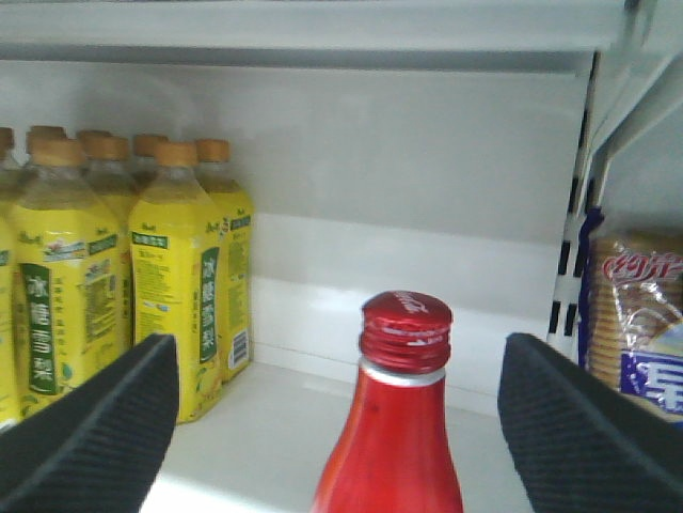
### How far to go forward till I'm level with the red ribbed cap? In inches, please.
1.1 inches

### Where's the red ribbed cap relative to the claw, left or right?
right

